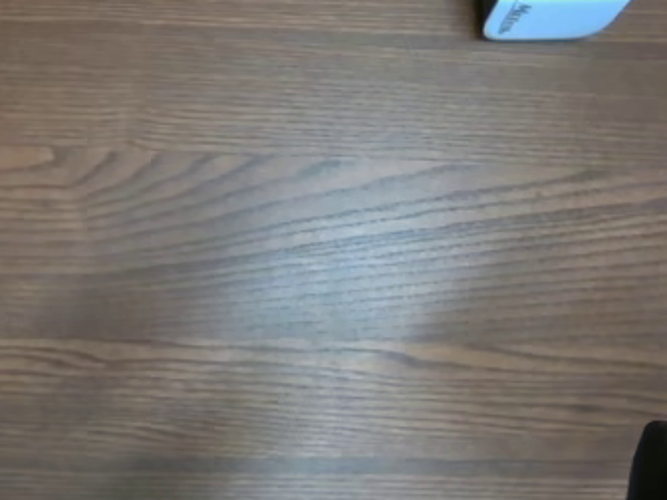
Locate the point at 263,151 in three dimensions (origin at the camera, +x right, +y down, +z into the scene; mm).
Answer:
(-47, -65, 422)

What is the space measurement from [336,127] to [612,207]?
7.77 inches

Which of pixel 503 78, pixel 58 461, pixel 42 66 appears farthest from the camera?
pixel 503 78

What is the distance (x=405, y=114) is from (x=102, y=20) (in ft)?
0.701

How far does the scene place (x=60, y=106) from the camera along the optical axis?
40.5cm

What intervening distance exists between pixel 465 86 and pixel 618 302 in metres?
0.178

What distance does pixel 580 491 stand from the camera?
42.9cm

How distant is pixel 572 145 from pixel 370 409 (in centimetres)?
22.8

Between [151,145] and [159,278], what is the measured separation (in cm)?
8.7

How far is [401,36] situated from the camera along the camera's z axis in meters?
0.447

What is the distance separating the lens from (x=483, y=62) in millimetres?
454

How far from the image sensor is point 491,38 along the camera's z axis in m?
0.456

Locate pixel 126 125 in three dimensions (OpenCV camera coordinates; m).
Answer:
(-0.136, -0.081, 0.410)

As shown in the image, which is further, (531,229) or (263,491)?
(531,229)

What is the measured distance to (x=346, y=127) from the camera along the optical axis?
433mm

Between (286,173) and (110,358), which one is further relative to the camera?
(286,173)

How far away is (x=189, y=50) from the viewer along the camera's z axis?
42.2 centimetres

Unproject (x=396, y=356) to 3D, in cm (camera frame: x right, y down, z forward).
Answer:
(3.9, 6.8, 42.1)

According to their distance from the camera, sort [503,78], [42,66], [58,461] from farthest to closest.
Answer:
[503,78]
[42,66]
[58,461]

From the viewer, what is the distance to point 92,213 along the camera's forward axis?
40.0cm

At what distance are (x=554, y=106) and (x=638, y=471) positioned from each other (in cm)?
40.8

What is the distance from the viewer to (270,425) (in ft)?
1.324

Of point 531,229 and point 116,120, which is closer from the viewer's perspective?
point 116,120
